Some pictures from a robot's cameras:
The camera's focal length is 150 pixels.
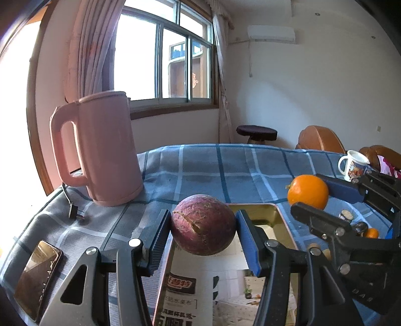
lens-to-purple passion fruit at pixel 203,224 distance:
93 millimetres.
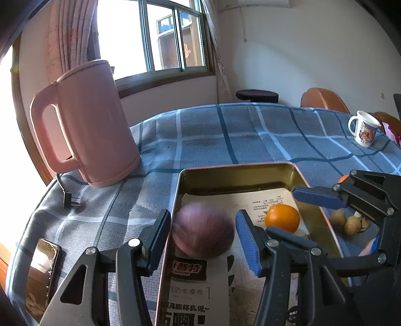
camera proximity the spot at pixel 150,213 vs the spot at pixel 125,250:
The spot at pixel 125,250.
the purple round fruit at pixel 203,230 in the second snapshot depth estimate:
92 millimetres.
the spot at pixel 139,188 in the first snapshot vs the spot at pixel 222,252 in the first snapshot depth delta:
135 millimetres.
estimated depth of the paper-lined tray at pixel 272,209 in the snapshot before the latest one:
216 millimetres.
